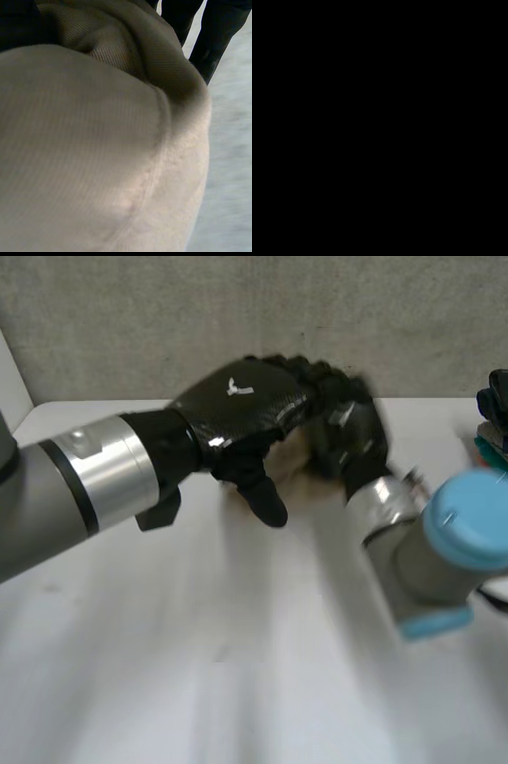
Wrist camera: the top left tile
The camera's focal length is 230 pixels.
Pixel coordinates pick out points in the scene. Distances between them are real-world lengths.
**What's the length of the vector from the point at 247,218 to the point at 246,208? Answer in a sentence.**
The real-world distance between the point at 247,218 and the point at 246,208 is approximately 2.0 centimeters.

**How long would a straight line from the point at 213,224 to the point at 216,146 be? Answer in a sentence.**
Measured in 3D, the distance from the point at 213,224 to the point at 216,146 is 17.6 centimeters.

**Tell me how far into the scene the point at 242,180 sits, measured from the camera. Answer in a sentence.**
From where the picture was taken, the point at 242,180 is about 53.1 centimeters away.

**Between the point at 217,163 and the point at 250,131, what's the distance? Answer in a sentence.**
The direct distance between the point at 217,163 and the point at 250,131 works out to 10.8 centimeters.

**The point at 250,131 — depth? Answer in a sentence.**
The distance between the lens and the point at 250,131 is 55.6 centimeters.

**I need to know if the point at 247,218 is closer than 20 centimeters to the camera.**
no

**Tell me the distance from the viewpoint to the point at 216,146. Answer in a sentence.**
The camera depth at the point at 216,146 is 56.0 centimeters.

